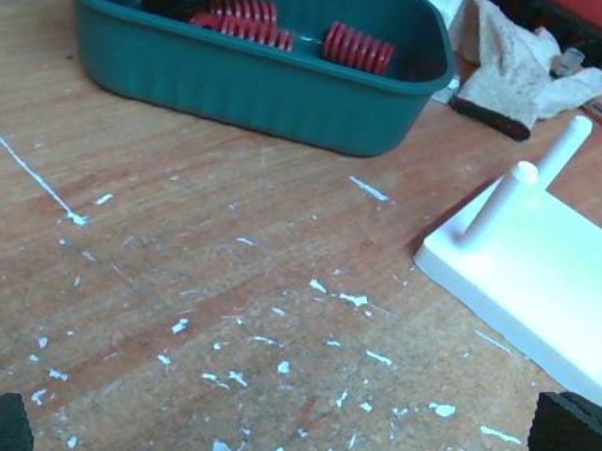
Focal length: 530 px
| closer one (point column 518, row 261, point column 590, row 379) | Point column 590, row 379. |
| point column 304, row 19 rearward offset from point column 288, row 236 | 14.1 cm. |
| point column 245, row 360–point column 590, row 379 distance | 16.5 cm. |
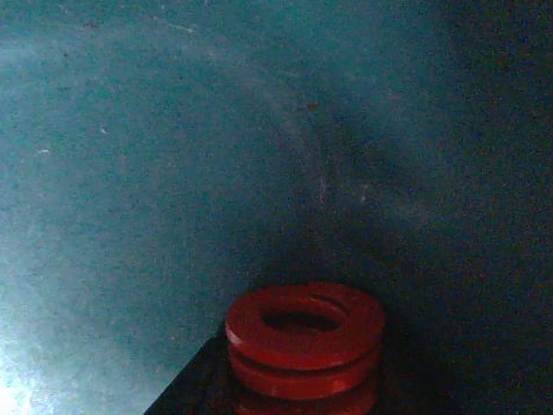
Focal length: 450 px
| point column 65, row 0–point column 141, row 357 distance | 6.6 cm. |
